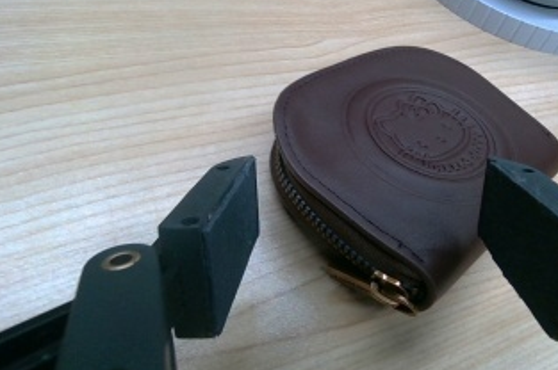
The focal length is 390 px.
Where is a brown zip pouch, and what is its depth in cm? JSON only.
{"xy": [393, 123], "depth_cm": 14.0}
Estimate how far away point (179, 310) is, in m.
0.071
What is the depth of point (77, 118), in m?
0.148
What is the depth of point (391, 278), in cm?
10.8
